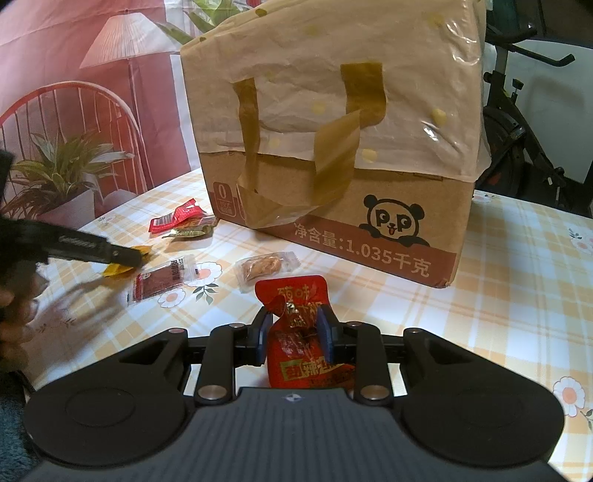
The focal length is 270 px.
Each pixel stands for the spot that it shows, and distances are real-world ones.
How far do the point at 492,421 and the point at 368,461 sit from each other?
0.094ft

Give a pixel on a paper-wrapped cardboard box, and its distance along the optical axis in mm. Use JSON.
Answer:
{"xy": [334, 149], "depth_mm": 181}

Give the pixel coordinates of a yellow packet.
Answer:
[118, 270]

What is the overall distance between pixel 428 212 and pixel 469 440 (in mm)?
157

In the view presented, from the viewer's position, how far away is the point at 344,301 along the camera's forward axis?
198 millimetres

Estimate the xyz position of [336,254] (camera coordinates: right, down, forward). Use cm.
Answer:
(3.8, 0.8, 24.3)

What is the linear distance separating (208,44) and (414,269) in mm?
278

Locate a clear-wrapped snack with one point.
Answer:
(264, 264)

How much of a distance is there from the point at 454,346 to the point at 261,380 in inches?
4.46

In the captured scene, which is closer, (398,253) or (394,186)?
(394,186)

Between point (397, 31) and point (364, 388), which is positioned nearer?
point (364, 388)

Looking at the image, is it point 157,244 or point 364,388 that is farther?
point 157,244

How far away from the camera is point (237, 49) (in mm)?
192

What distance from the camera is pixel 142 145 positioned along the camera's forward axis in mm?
529

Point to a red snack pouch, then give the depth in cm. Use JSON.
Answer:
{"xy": [302, 333], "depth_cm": 12.4}

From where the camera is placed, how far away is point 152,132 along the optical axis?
0.539 meters

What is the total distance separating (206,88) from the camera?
0.241 meters

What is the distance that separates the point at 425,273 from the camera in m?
0.192

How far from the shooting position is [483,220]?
0.881ft

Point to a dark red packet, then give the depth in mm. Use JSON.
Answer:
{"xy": [159, 282], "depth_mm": 241}

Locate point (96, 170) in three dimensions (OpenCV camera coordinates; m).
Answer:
(-0.413, -0.156, 0.459)

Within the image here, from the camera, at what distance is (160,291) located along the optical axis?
0.761 ft
